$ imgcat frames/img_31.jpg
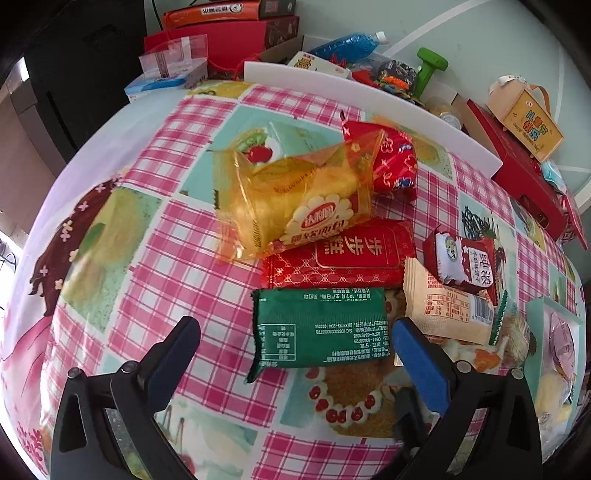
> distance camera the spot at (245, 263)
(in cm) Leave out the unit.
14.7
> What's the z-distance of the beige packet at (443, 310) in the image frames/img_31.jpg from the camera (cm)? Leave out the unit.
10.8
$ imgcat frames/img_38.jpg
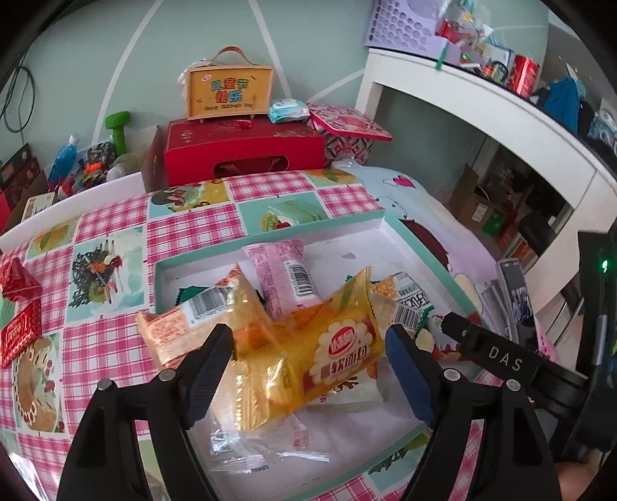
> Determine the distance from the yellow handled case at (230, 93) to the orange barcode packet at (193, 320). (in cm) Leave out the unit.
53.0
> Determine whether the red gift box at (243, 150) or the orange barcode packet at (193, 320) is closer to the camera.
orange barcode packet
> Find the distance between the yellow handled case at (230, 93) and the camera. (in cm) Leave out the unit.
42.1
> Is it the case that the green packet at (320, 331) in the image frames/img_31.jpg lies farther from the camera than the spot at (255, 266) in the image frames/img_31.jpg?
No.
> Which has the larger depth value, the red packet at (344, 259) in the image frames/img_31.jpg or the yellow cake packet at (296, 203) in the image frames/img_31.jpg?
red packet
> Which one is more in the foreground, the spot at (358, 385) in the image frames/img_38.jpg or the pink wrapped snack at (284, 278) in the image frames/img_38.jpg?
spot at (358, 385) in the image frames/img_38.jpg
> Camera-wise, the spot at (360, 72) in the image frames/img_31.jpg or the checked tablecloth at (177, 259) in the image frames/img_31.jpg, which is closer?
checked tablecloth at (177, 259) in the image frames/img_31.jpg
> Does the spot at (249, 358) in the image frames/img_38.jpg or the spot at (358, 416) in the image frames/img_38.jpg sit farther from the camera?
spot at (358, 416) in the image frames/img_38.jpg
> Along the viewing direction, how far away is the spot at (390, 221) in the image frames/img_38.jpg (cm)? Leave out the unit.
30.9
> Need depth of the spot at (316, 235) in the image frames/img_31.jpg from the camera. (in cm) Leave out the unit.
12.5
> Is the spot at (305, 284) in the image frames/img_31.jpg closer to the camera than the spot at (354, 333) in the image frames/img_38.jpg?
No.
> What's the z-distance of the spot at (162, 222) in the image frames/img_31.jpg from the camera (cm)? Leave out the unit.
14.9
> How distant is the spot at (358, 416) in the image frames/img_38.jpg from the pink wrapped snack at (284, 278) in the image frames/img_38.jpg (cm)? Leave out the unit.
13.3
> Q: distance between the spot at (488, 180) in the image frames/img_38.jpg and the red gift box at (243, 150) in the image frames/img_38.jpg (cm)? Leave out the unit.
179.1
